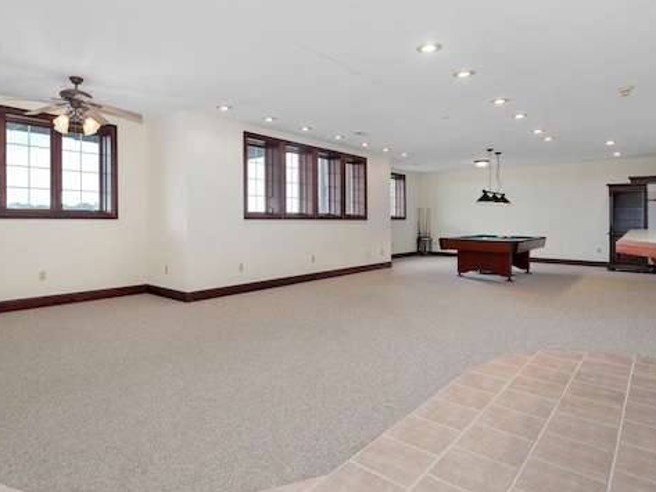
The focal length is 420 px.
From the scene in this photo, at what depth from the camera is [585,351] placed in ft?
11.3

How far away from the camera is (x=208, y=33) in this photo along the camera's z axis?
3.04 m

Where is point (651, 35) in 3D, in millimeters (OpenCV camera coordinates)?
(2415, -1591, 3307)

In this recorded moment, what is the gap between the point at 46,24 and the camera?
109 inches

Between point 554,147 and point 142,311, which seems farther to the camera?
point 554,147

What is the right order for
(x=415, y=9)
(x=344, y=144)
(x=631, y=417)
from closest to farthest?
(x=631, y=417) → (x=415, y=9) → (x=344, y=144)

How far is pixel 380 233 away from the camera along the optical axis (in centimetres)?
895

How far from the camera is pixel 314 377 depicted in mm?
2789

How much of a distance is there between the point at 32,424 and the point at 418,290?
5147 mm

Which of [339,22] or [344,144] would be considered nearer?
[339,22]

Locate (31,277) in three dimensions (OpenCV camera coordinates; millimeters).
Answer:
(-3547, 380, 4692)

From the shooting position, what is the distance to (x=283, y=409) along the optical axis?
231cm

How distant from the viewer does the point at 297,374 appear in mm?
2830

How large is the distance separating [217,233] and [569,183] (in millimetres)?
8548

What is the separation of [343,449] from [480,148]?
7408mm

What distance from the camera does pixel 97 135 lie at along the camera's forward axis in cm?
541

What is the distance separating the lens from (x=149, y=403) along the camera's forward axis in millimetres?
2323

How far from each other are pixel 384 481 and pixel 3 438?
1.79 m

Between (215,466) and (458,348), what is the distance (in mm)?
2297

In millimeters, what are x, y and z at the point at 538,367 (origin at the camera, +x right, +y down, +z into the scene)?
(1454, 846, 3054)

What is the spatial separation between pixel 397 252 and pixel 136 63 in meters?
8.78

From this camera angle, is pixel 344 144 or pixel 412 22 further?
pixel 344 144

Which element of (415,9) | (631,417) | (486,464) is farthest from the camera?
(415,9)
